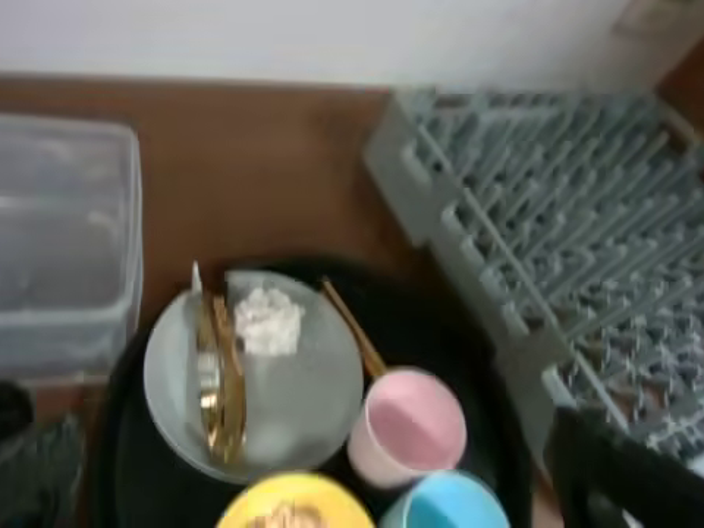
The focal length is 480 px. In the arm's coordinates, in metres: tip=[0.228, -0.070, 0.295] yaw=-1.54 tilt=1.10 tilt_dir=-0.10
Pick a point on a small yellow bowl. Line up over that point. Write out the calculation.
Small yellow bowl: at (299, 489)
Going straight down, the gripper lands: below the picture
Gap right in the picture ≈ 0.057 m
Gap up in the picture ≈ 0.042 m
Picture right, in the arm's axes = (cos(yaw), sin(yaw)) = (cos(-1.54), sin(-1.54)) = (0.031, -1.000)
Picture up, in the arm's axes = (-sin(yaw), cos(yaw)) = (1.000, 0.031)
Move = gap right × picture right + gap up × picture up = 0.057 × (0.031, -1.000) + 0.042 × (1.000, 0.031) = (0.044, -0.056) m
New position = tip + move = (0.228, -0.070) + (0.044, -0.056) = (0.272, -0.126) m
Distance to move = √(0.044² + (-0.056)²) = 0.071 m
Lined up to begin with (within 0.02 m)? 0.071 ≥ 0.02, so no
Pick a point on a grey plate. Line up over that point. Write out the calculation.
Grey plate: at (304, 386)
Going straight down, the gripper lands: below the picture
Gap right in the picture ≈ 0.066 m
Gap up in the picture ≈ 0.134 m
Picture right, in the arm's axes = (cos(yaw), sin(yaw)) = (cos(-1.54), sin(-1.54)) = (0.031, -1.000)
Picture up, in the arm's axes = (-sin(yaw), cos(yaw)) = (1.000, 0.031)
Move = gap right × picture right + gap up × picture up = 0.066 × (0.031, -1.000) + 0.134 × (1.000, 0.031) = (0.136, -0.062) m
New position = tip + move = (0.228, -0.070) + (0.136, -0.062) = (0.364, -0.132) m
Distance to move = √(0.136² + (-0.062)²) = 0.149 m
Lined up to begin with (within 0.02 m)? 0.149 ≥ 0.02, so no
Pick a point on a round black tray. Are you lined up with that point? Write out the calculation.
Round black tray: at (150, 492)
Going straight down, the gripper lands: below the picture
Gap right in the picture ≈ -0.047 m
Gap up in the picture ≈ 0.039 m
Picture right, in the arm's axes = (cos(yaw), sin(yaw)) = (cos(-1.54), sin(-1.54)) = (0.031, -1.000)
Picture up, in the arm's axes = (-sin(yaw), cos(yaw)) = (1.000, 0.031)
Move = gap right × picture right + gap up × picture up = -0.047 × (0.031, -1.000) + 0.039 × (1.000, 0.031) = (0.038, 0.048) m
New position = tip + move = (0.228, -0.070) + (0.038, 0.048) = (0.266, -0.022) m
Distance to move = √(0.038² + 0.048²) = 0.061 m
Lined up (within 0.02 m)? 0.061 ≥ 0.02, so no
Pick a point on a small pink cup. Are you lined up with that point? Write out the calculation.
Small pink cup: at (408, 439)
Going straight down, the gripper lands: below the picture
Gap right in the picture ≈ 0.151 m
Gap up in the picture ≈ 0.087 m
Picture right, in the arm's axes = (cos(yaw), sin(yaw)) = (cos(-1.54), sin(-1.54)) = (0.031, -1.000)
Picture up, in the arm's axes = (-sin(yaw), cos(yaw)) = (1.000, 0.031)
Move = gap right × picture right + gap up × picture up = 0.151 × (0.031, -1.000) + 0.087 × (1.000, 0.031) = (0.092, -0.148) m
New position = tip + move = (0.228, -0.070) + (0.092, -0.148) = (0.320, -0.218) m
Distance to move = √(0.092² + (-0.148)²) = 0.174 m
Lined up (within 0.02 m)? 0.174 ≥ 0.02, so no
